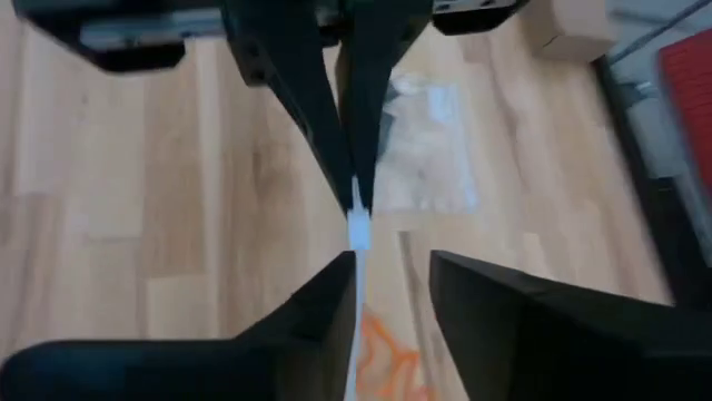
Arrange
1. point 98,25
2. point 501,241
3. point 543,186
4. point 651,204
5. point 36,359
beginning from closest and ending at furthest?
point 36,359
point 98,25
point 501,241
point 543,186
point 651,204

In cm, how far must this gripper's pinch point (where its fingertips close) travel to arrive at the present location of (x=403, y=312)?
24.4

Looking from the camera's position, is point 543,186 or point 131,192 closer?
point 131,192

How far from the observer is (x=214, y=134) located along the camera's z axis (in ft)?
1.064

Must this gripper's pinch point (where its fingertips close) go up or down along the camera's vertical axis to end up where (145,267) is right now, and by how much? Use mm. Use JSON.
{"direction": "down", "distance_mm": 32}

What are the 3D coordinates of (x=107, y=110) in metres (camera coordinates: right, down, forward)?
(-0.211, -0.078, 0.300)

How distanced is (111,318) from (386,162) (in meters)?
0.270

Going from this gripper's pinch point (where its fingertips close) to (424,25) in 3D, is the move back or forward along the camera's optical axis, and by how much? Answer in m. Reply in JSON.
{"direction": "forward", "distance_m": 0.024}

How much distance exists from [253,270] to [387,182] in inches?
6.14

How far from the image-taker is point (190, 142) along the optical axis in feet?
1.035

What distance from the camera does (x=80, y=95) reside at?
29.7 centimetres

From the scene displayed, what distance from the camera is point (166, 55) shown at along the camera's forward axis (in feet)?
0.509

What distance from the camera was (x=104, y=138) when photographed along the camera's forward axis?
0.293 m

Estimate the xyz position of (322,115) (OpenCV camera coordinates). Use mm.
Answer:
(-13, -32, 130)

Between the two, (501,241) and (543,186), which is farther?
(543,186)

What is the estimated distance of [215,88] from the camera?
0.336m

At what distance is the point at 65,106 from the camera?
29.0 cm

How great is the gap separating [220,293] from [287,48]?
23.0cm

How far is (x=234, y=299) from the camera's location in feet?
0.963

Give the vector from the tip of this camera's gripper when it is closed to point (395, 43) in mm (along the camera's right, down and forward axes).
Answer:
(3, -75, 18)

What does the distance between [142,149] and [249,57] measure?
0.222 m

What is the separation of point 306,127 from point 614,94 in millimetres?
547

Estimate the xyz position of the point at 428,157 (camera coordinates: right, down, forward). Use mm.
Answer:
(77, -50, 393)

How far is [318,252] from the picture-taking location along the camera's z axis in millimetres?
327

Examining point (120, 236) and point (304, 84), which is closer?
point (304, 84)

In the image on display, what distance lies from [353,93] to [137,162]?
247mm

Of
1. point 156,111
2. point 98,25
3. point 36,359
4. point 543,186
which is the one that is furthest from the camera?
point 543,186
